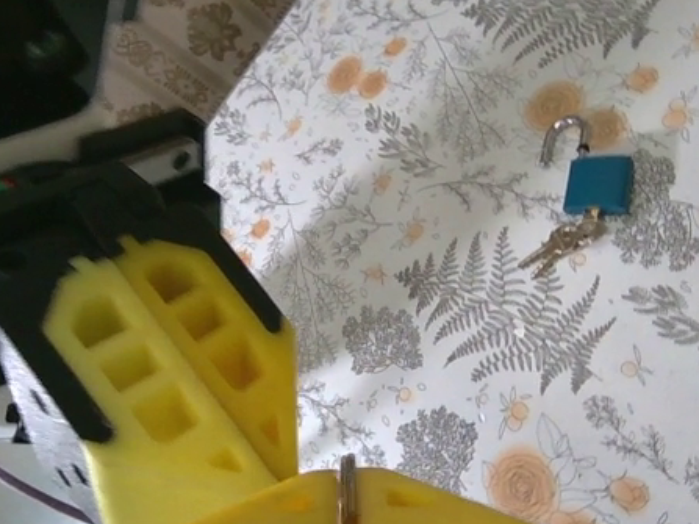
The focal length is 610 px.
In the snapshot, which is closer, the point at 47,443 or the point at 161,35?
the point at 47,443

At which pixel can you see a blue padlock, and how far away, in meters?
(601, 182), 0.372 meters

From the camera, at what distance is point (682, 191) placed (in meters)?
0.356

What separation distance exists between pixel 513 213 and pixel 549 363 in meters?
0.106

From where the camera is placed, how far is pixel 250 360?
132 mm

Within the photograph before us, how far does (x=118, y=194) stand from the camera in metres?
0.140

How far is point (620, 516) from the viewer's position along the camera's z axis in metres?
0.317

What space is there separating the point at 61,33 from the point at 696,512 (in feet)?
1.101

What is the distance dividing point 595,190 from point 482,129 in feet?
0.367

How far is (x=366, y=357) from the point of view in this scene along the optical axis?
446mm

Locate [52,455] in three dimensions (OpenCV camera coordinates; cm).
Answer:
(-6.5, 4.2, 13.1)

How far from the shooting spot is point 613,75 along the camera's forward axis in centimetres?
40.8

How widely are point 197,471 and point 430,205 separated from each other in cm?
36.7

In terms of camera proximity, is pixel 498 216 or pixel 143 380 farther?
pixel 498 216

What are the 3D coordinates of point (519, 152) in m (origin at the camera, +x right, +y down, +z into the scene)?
(0.119, -0.077, 0.430)

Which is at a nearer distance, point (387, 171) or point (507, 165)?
point (507, 165)

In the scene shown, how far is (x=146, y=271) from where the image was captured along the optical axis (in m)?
0.131

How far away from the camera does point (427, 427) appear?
0.399 meters
